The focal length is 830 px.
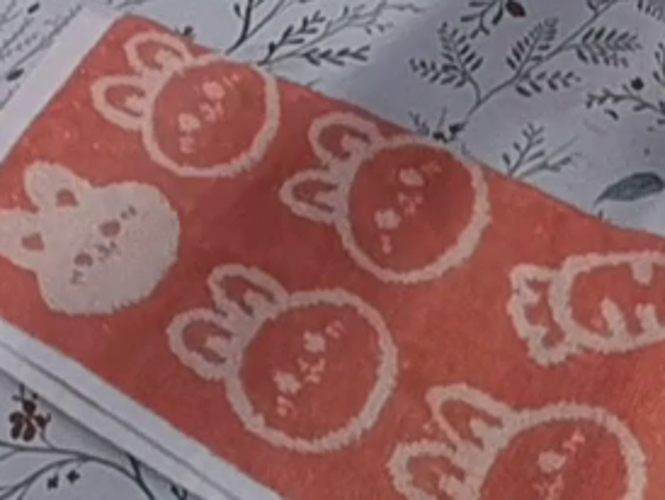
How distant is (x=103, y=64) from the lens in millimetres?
281

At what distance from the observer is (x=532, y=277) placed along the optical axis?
0.23 meters

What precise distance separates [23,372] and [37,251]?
1.54 inches

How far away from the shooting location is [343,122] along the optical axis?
0.869ft

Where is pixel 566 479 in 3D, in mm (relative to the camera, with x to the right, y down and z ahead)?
(57, 56, 190)

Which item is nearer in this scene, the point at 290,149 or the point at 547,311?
the point at 547,311

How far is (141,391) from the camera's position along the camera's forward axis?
0.23 metres

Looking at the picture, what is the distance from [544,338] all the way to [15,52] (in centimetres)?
25.3

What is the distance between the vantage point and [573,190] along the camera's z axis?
0.870 feet

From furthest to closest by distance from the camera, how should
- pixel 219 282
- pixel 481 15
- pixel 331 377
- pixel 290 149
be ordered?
pixel 481 15
pixel 290 149
pixel 219 282
pixel 331 377

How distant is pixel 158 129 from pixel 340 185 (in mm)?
67

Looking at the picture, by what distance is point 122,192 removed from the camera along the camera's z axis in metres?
0.26

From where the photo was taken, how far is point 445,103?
29.3 cm

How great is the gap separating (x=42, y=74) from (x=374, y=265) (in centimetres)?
13.7

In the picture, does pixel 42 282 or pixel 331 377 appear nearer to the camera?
pixel 331 377

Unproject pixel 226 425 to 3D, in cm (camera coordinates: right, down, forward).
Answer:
(-2.9, 4.6, 21.7)

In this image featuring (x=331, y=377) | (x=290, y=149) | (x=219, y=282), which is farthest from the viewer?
(x=290, y=149)

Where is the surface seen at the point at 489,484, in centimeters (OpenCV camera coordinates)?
(3.9, 5.9, 20.1)

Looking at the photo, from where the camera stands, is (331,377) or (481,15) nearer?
(331,377)

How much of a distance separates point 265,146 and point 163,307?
0.06 m

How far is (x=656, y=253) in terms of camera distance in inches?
8.81

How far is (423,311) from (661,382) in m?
0.07

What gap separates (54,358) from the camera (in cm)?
23.2
